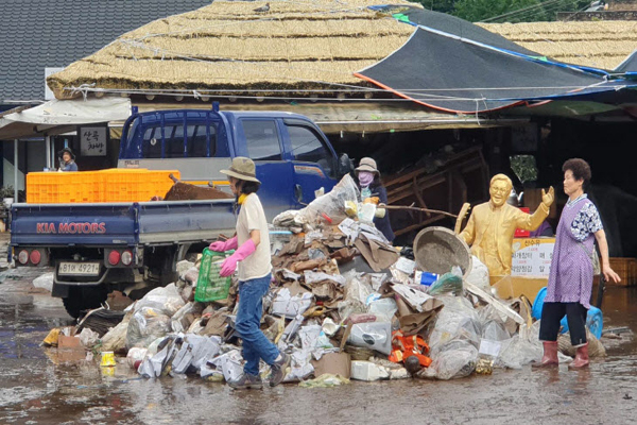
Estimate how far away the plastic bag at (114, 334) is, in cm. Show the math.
Edges: (125, 316), (125, 348)
True size ≈ 29.8 cm
Size in pixels = 348 - 316 = 32 px
Focal length ≈ 2070 px
Depth = focal length · true size / size in pixels = 2070 · 29.8 / 32 = 1927.7 cm
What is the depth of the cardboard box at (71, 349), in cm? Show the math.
Edges: (57, 350), (85, 350)
True size ≈ 27.3 cm
Size in pixels = 85 - 57 = 28 px
Depth = focal length · true size / size in pixels = 2070 · 27.3 / 28 = 2018.2 cm
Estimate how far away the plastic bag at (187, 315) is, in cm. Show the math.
Edges: (198, 302), (172, 331)
True size ≈ 35.4 cm
Size in pixels = √((198 - 172)² + (331 - 302)²) = 39 px
Depth = focal length · true size / size in pixels = 2070 · 35.4 / 39 = 1878.9 cm
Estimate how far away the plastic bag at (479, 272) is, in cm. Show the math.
Edges: (471, 255), (487, 291)
True size ≈ 37.1 cm
Size in pixels = √((487 - 471)² + (291 - 255)²) = 39 px
Depth = focal length · true size / size in pixels = 2070 · 37.1 / 39 = 1969.2 cm
